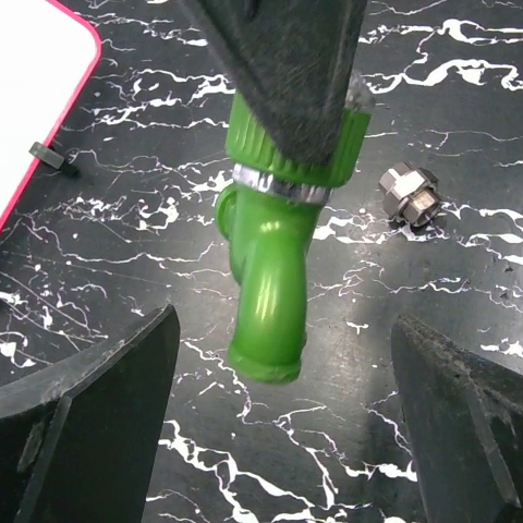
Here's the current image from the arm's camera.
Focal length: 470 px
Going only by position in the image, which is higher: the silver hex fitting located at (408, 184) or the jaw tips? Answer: The silver hex fitting located at (408, 184) is higher in the image.
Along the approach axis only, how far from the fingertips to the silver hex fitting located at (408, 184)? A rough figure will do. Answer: About 0.17 m, forward only.
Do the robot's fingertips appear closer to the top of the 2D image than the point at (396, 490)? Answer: Yes.
